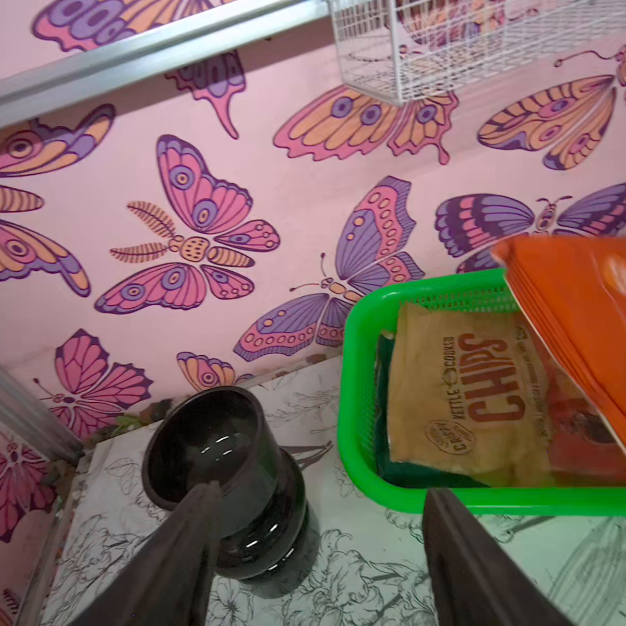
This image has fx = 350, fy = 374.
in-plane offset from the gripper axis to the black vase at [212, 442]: Left by 3.8in, down by 5.8in
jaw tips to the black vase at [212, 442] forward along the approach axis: 6.3in
